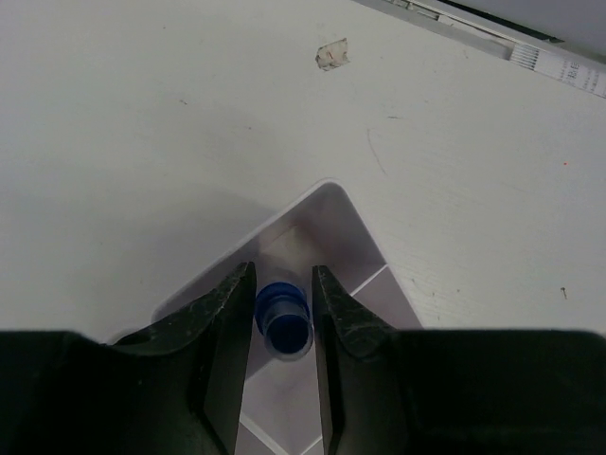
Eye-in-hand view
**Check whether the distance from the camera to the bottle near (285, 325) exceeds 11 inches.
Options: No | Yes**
No

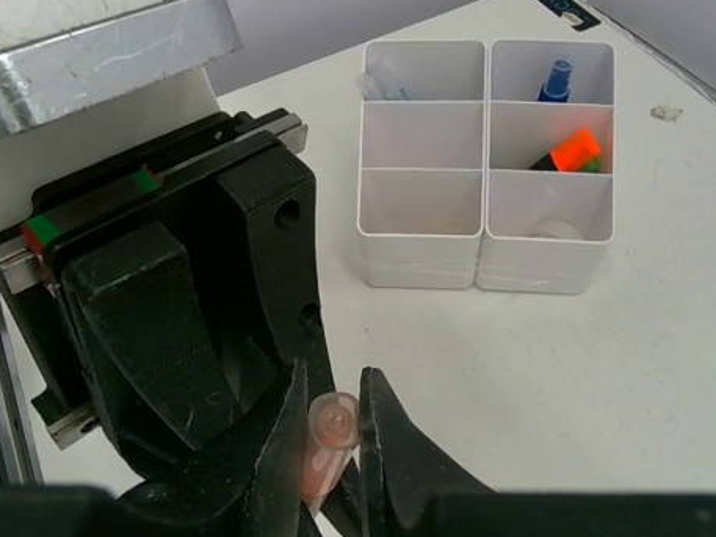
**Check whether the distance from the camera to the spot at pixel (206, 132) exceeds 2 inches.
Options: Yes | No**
Yes

